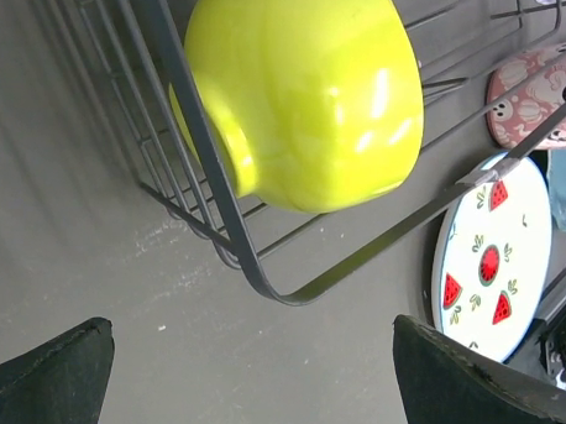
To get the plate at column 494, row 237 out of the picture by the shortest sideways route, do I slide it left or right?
right
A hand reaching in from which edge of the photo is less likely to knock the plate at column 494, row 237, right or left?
left
